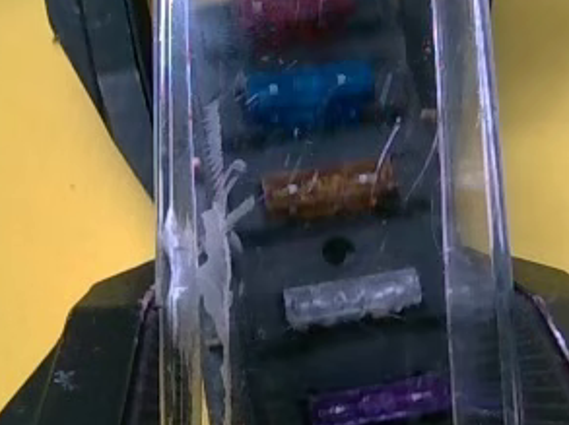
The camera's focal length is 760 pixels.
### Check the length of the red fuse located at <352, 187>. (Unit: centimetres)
1.7cm

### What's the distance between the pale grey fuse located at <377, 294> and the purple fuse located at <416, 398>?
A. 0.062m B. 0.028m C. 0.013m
C.

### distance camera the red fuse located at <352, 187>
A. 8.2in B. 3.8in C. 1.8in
B.

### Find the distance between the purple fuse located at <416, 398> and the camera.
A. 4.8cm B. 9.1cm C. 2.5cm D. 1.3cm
B.

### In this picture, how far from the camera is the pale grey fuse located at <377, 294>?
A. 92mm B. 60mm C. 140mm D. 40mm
A.

